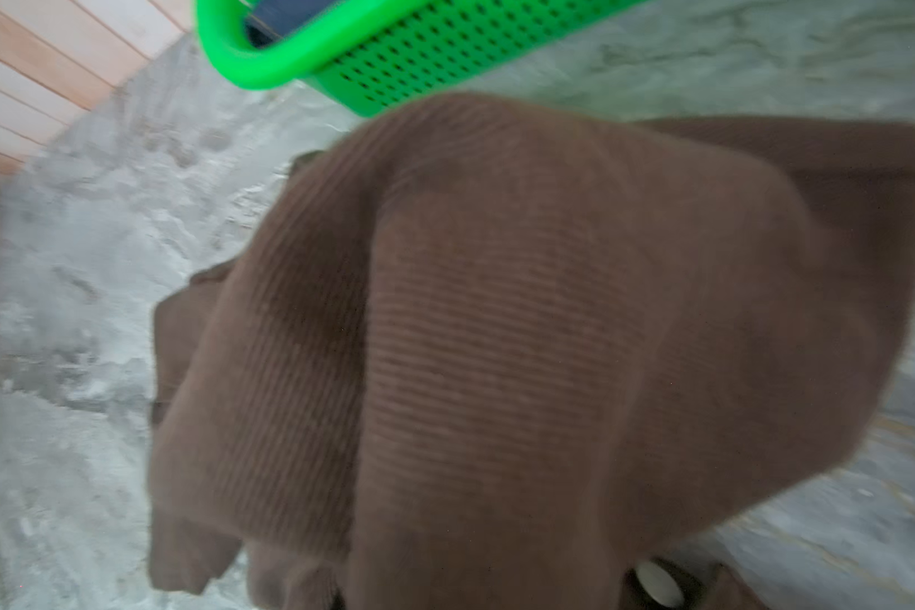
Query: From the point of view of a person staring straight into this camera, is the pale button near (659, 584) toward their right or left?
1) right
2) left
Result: 2
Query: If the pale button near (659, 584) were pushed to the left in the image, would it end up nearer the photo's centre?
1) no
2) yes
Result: 2
